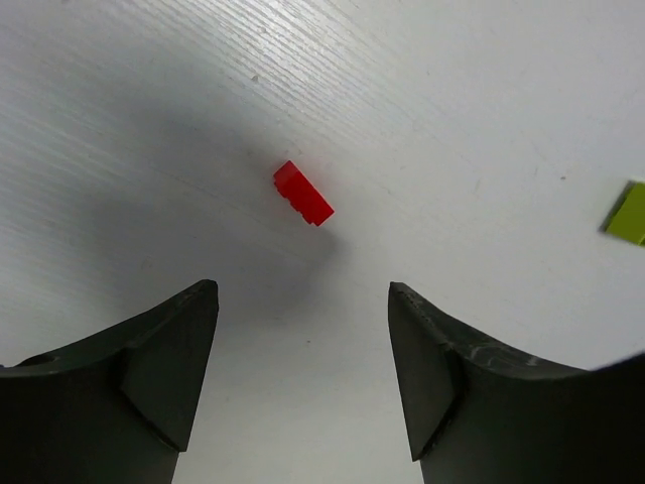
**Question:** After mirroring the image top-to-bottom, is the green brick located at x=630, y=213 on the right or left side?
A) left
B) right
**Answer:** B) right

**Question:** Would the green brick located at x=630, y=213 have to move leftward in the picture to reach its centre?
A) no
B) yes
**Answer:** B) yes

